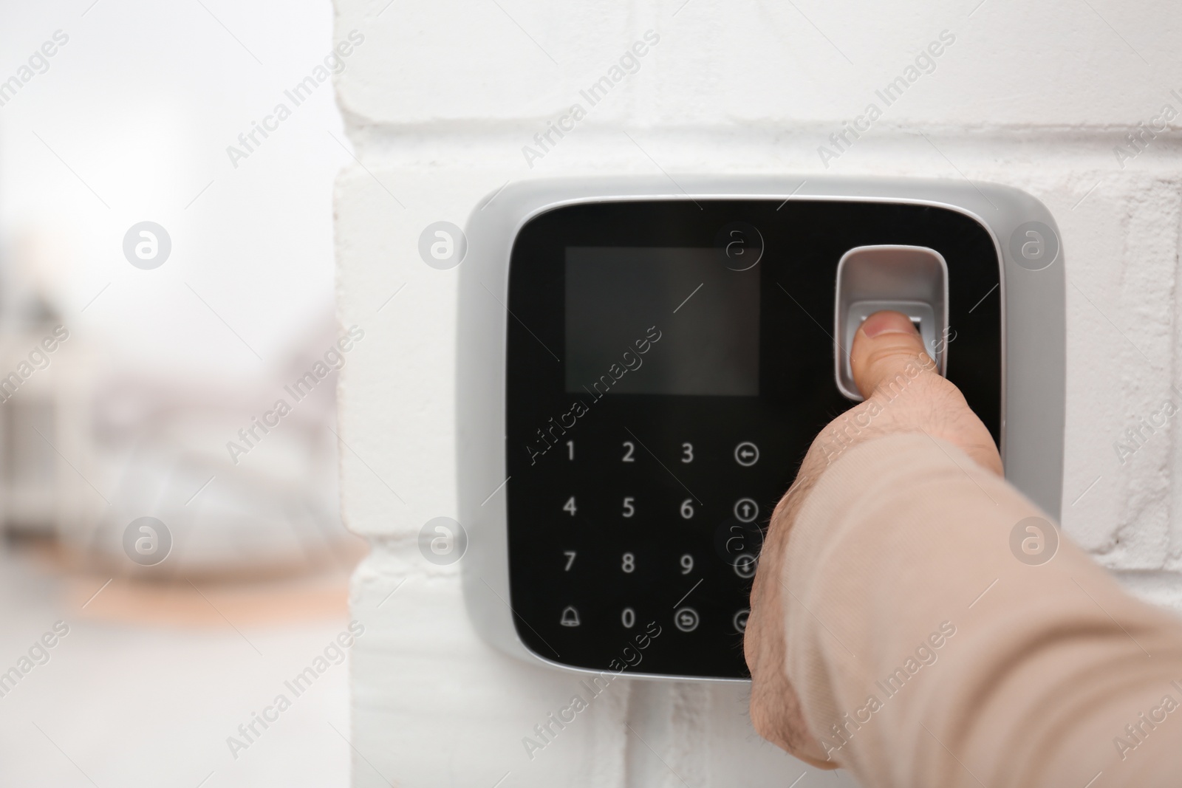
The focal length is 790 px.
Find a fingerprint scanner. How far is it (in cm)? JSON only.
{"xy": [889, 292], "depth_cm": 22.7}
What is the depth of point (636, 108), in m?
0.236
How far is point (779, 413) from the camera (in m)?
0.229
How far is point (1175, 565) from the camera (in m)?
0.237
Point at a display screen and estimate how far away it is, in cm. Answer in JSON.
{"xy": [660, 323], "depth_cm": 22.8}
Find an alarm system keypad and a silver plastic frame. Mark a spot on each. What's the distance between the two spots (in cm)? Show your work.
Alarm system keypad: at (685, 405), depth ≈ 23.0 cm
Silver plastic frame: at (493, 317), depth ≈ 23.0 cm
Gap across the image ≈ 6.2 cm
Depth gap = 23.0 - 23.0 = 0.0 cm
Straight-line distance = √(gap across the image² + depth gap²) = √(6.2² + 0.0²) = 6.2 cm
